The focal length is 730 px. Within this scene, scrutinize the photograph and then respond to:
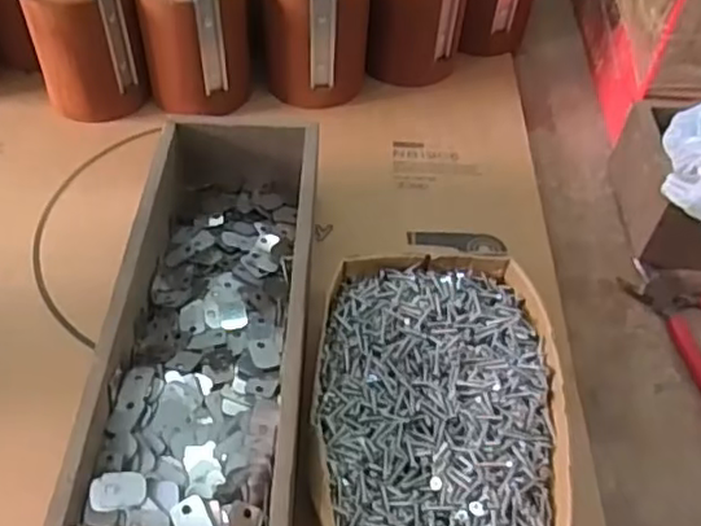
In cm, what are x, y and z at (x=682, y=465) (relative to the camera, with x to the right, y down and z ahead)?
(17.9, 11.0, 40.2)

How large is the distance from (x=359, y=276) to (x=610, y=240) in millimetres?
201

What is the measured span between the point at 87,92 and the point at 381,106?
225 millimetres

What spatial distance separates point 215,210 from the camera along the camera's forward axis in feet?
1.574

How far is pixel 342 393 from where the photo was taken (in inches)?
14.34

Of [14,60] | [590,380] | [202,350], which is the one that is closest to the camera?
[202,350]

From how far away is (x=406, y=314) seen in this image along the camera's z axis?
0.394 metres

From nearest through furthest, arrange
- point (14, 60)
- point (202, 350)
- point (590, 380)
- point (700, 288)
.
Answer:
point (202, 350) → point (590, 380) → point (700, 288) → point (14, 60)

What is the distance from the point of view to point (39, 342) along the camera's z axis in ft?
1.379

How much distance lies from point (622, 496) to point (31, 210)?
1.341ft

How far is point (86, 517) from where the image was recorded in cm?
30.8

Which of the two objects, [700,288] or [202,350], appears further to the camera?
[700,288]

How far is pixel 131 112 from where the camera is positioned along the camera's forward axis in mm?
566

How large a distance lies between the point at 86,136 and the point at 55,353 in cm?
19.9

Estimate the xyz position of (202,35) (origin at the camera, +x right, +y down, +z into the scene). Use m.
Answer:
(-0.104, -0.160, 0.515)

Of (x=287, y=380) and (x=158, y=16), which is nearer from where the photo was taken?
(x=287, y=380)

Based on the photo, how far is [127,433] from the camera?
1.105ft

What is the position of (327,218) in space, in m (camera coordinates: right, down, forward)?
(-0.016, -0.030, 0.499)

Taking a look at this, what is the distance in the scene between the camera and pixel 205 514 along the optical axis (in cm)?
31.1

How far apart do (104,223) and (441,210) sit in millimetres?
232

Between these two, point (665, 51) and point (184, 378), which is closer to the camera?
point (184, 378)

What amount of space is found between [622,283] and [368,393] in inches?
8.31

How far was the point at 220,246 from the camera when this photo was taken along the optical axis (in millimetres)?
455
